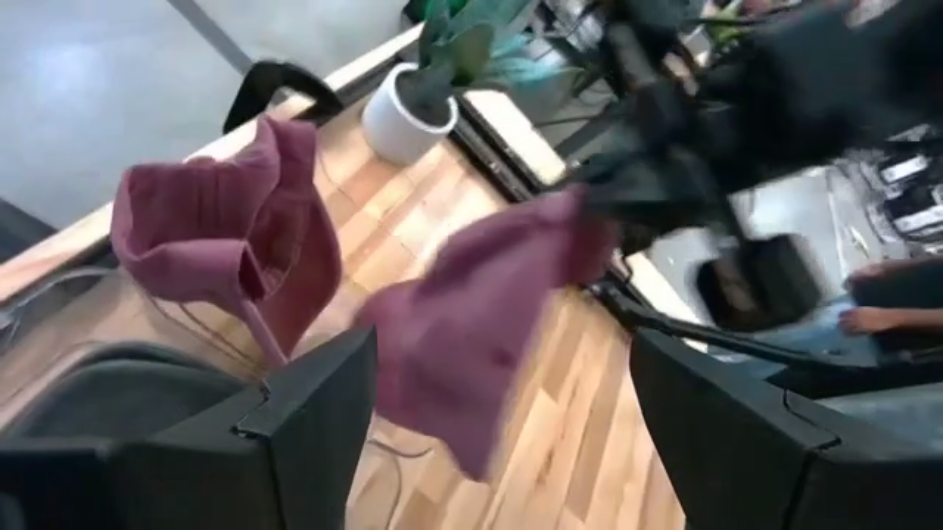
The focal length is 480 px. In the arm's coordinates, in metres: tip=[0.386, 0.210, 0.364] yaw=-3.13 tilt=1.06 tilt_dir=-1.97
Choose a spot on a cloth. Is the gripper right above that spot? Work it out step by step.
Cloth: at (453, 318)
Where the gripper would land: (212, 508)
Offset right in the image ≈ 0.051 m
Offset up in the image ≈ 0.069 m
Image right, in the arm's axes = (cos(yaw), sin(yaw)) = (cos(-3.13), sin(-3.13)) = (-1.000, -0.012)
Image up, in the arm's axes = (-sin(yaw), cos(yaw)) = (0.012, -1.000)
Move = offset right × image right + offset up × image up = 0.051 × (-1.000, -0.012) + 0.069 × (0.012, -1.000) = (-0.050, -0.070) m
Goal = tip + move = (0.386, 0.210) + (-0.050, -0.070) = (0.336, 0.140) m
Distance to move = √((-0.050)² + (-0.070)²) = 0.086 m
Lined up (within 0.02 m)? 0.086 ≥ 0.02, so no
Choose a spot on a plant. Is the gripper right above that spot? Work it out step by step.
Plant: at (473, 58)
Where the gripper would land: (212, 508)
Offset right in the image ≈ 0.090 m
Offset up in the image ≈ 0.386 m
Image right, in the arm's axes = (cos(yaw), sin(yaw)) = (cos(-3.13), sin(-3.13)) = (-1.000, -0.012)
Image up, in the arm's axes = (-sin(yaw), cos(yaw)) = (0.012, -1.000)
Move = offset right × image right + offset up × image up = 0.090 × (-1.000, -0.012) + 0.386 × (0.012, -1.000) = (-0.085, -0.387) m
Goal = tip + move = (0.386, 0.210) + (-0.085, -0.387) = (0.301, -0.177) m
Distance to move = √((-0.085)² + (-0.387)²) = 0.396 m
Lined up (within 0.02 m)? 0.396 ≥ 0.02, so no
